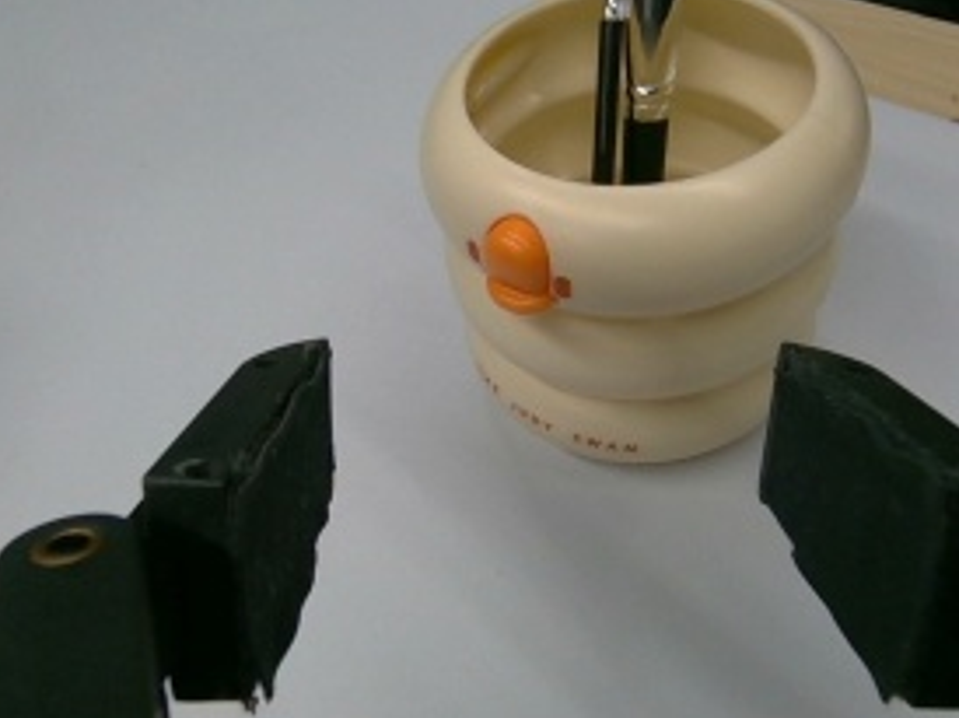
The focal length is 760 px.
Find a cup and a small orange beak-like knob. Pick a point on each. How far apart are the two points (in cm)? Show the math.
Cup: pixel (638, 288), depth ≈ 15.5 cm
Small orange beak-like knob: pixel (516, 250), depth ≈ 15.5 cm
Offset across the image ≈ 2.6 cm
Depth offset = 15.5 - 15.5 = 0.0 cm
Total distance = sqrt(offset across the image^2 + depth offset^2) = sqrt(2.6^2 + 0.0^2) = 2.6 cm
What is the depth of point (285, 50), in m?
0.397
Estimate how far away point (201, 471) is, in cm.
7.1
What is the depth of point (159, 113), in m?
0.381
